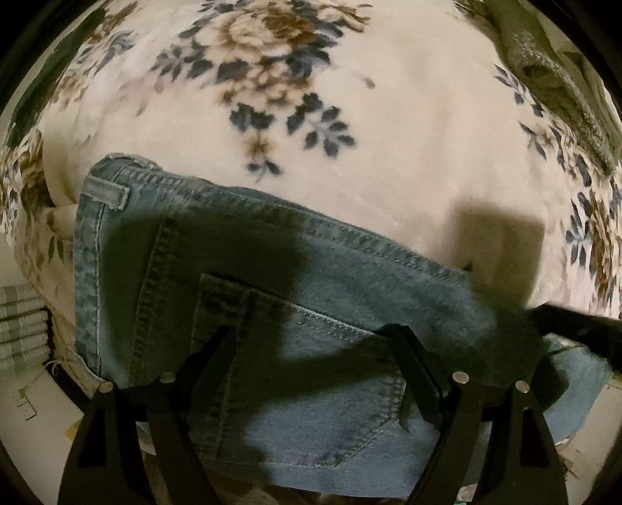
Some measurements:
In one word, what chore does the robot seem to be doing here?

Folding

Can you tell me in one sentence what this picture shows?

Black robot grippers reach over a pair of blue denim jeans laid on a cream fabric with a brown and dark blue floral pattern.

Between the floral blanket at pixel column 408, row 148 and the jeans at pixel column 272, row 295, which is at greater depth?

The floral blanket.

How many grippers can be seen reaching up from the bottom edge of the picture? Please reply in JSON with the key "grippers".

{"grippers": 2}

